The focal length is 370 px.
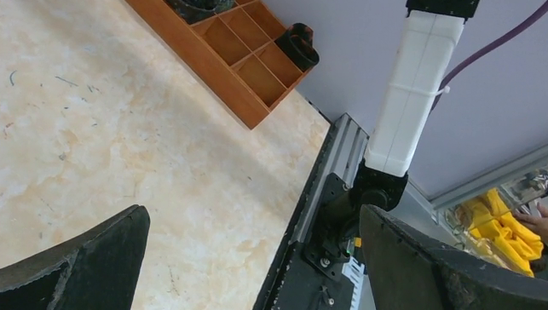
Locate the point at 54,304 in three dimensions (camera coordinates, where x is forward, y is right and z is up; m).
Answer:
(0.077, -0.048, -0.033)

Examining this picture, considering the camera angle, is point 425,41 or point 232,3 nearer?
point 425,41

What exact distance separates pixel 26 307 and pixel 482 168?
877 mm

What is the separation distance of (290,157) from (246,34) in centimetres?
24.0

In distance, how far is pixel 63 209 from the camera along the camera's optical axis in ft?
1.10

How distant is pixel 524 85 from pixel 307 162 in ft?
1.38

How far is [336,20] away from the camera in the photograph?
2.386 ft

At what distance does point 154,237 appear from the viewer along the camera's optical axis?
383 mm

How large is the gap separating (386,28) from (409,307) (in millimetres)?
689

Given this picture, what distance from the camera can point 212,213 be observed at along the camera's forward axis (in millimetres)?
451

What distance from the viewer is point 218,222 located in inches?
17.65

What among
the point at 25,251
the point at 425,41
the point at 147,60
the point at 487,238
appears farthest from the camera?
the point at 487,238

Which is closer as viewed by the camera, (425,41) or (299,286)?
(425,41)

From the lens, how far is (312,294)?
48.1 centimetres

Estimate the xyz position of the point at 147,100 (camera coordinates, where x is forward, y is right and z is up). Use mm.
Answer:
(478, -167, 72)

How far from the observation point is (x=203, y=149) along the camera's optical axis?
497mm

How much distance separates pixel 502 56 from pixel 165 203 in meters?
0.63

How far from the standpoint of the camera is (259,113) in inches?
22.15

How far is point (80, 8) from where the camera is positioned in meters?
0.48

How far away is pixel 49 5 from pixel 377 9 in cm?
53.8

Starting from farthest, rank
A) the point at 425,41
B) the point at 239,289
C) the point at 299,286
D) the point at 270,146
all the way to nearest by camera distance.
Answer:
the point at 270,146 → the point at 299,286 → the point at 239,289 → the point at 425,41

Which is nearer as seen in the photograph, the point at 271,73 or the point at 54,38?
the point at 54,38

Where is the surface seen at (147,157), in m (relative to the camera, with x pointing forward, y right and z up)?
(0.431, -0.151, -0.003)
